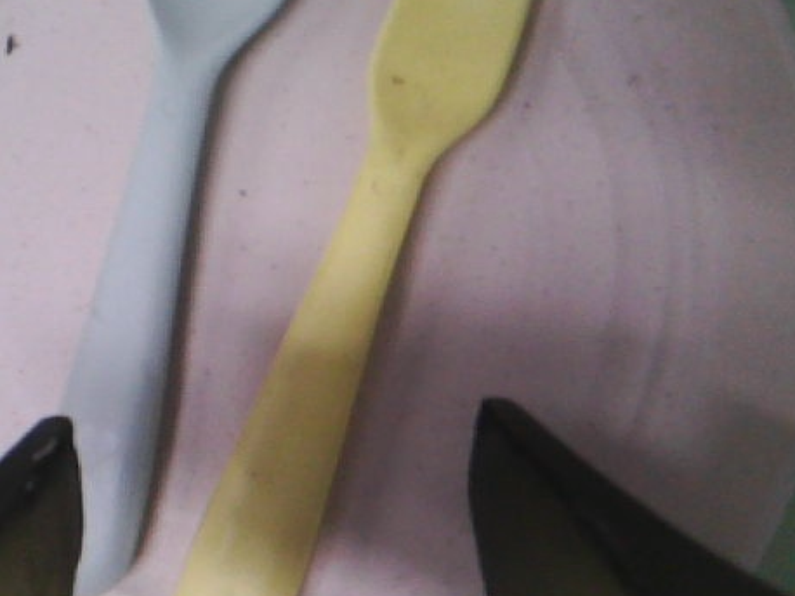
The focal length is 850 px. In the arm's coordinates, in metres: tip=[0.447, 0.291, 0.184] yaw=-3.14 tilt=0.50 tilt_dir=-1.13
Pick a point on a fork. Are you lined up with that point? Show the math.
Fork: at (455, 23)
Going straight down, the gripper lands at: (338, 434)
Gap right in the image: about 0.023 m
Gap up in the image: about 0.074 m
Image right, in the arm's axes = (cos(yaw), sin(yaw)) = (cos(-3.14), sin(-3.14)) = (-1.000, -0.002)
Image up, in the arm's axes = (-sin(yaw), cos(yaw)) = (0.002, -1.000)
Move = gap right * image right + gap up * image up = 0.023 * (-1.000, -0.002) + 0.074 * (0.002, -1.000) = (-0.023, -0.074) m
New position = tip + move = (0.447, 0.291) + (-0.023, -0.074) = (0.424, 0.217) m
Length of the move = sqrt((-0.023)^2 + (-0.074)^2) = 0.077 m
Lined up (within 0.02 m)? 0.077 >= 0.02, so no
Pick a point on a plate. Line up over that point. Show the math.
Plate: at (613, 268)
Going straight down, the gripper lands at: (338, 434)
Gap right in the image: about 0.048 m
Gap up in the image: about 0.029 m
Image right, in the arm's axes = (cos(yaw), sin(yaw)) = (cos(-3.14), sin(-3.14)) = (-1.000, -0.002)
Image up, in the arm's axes = (-sin(yaw), cos(yaw)) = (0.002, -1.000)
Move = gap right * image right + gap up * image up = 0.048 * (-1.000, -0.002) + 0.029 * (0.002, -1.000) = (-0.048, -0.029) m
New position = tip + move = (0.447, 0.291) + (-0.048, -0.029) = (0.399, 0.262) m
Length of the move = sqrt((-0.048)^2 + (-0.029)^2) = 0.056 m
Lined up before the move (within 0.02 m)? 0.056 >= 0.02, so no
